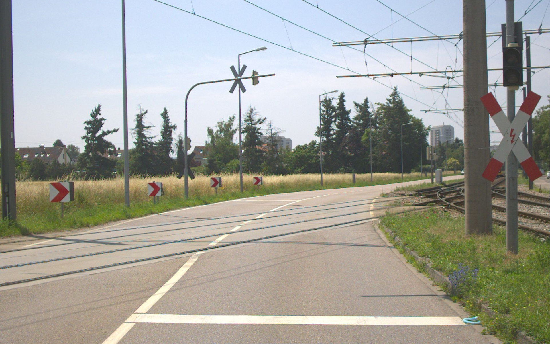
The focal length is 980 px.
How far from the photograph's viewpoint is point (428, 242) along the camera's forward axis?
53.4 ft

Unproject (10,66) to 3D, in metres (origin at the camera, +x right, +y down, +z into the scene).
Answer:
(-6.14, -2.38, 22.95)

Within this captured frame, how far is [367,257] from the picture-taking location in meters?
15.5

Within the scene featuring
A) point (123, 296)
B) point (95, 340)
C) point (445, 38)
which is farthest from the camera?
point (445, 38)

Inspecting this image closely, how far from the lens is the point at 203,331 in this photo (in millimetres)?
8801

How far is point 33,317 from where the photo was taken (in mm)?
9487

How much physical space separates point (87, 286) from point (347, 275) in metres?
3.59

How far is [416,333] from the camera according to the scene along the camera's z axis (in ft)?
29.0

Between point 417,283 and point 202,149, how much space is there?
104 feet

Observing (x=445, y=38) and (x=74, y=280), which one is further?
(x=445, y=38)

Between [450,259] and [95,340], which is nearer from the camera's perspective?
[95,340]

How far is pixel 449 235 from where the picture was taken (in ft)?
57.7

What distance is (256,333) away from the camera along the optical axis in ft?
28.7

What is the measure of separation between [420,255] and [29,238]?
31.5 feet

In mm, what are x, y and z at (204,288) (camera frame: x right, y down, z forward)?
(-824, 1440, 11879)

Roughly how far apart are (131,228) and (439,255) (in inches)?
444

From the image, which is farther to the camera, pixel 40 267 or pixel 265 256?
pixel 265 256

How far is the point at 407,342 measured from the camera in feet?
27.7

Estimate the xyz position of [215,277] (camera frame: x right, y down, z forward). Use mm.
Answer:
(-768, 1427, 13008)

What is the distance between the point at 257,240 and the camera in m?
19.5

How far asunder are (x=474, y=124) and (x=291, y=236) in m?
4.83

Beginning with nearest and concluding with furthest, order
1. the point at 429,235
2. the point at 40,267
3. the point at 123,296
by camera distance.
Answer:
the point at 123,296 < the point at 40,267 < the point at 429,235

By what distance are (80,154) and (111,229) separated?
252cm
